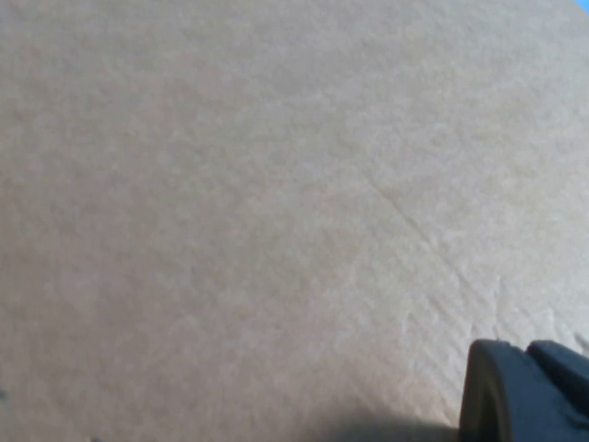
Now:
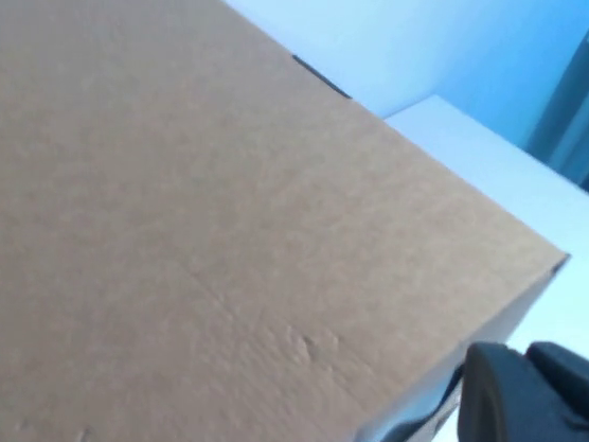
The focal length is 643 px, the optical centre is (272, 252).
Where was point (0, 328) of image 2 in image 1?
[54, 232]
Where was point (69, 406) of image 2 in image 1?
[194, 416]
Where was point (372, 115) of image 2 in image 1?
[583, 11]
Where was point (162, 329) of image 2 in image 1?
[349, 282]
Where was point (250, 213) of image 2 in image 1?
[455, 111]
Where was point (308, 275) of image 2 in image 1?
[557, 226]
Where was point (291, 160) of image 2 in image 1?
[497, 46]
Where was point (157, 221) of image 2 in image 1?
[318, 92]
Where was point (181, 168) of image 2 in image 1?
[344, 19]
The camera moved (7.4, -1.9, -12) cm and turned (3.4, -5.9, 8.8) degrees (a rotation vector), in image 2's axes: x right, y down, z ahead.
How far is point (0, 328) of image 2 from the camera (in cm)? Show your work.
Same point in image 1: (54, 232)
Lens distortion: small
Without the rotation = (54, 232) rotated by (-3.4, 5.9, -8.8) degrees = (128, 298)
Parallax in x = 128 - 0 = 128 px
Pixels from centre = 128 - 272 = -144 px
Depth = (focal length * move right - pixels from centre * move ahead) / parallax = (643 * 7.4 - (-144) * (-12)) / 128 = (4758.2 - 1728) / 128 = 3030.2 / 128 = 23.7 cm
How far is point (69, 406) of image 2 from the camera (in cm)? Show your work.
Same point in image 1: (194, 416)
Lens distortion: small
Without the rotation = (194, 416) rotated by (-3.4, 5.9, -8.8) degrees = (289, 461)
Parallax in x = 289 - 69 = 220 px
Pixels from centre = 289 - 272 = 17 px
Depth = (focal length * move right - pixels from centre * move ahead) / parallax = (643 * 7.4 - 17 * (-12)) / 220 = (4758.2 - (-204)) / 220 = 4962.2 / 220 = 22.6 cm
